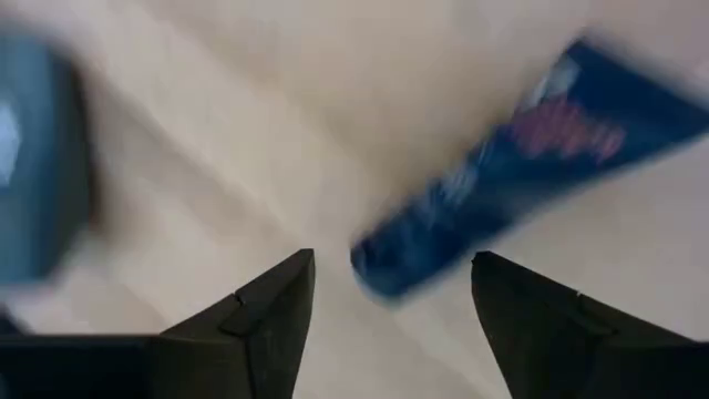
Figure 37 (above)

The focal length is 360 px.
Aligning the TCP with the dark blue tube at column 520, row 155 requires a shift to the right.
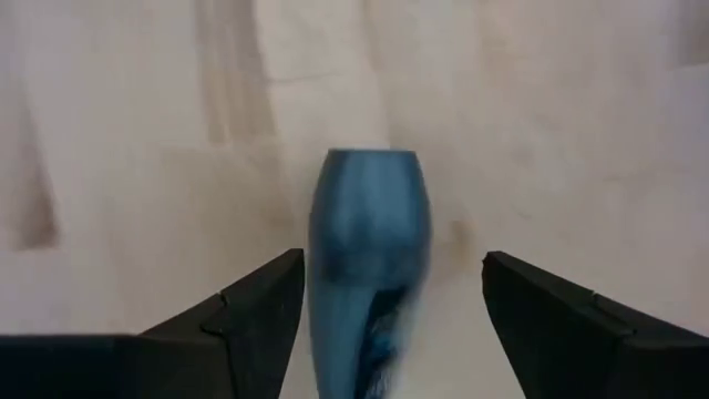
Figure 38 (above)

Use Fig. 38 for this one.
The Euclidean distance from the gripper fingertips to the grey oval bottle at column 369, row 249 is 0.3 inches.
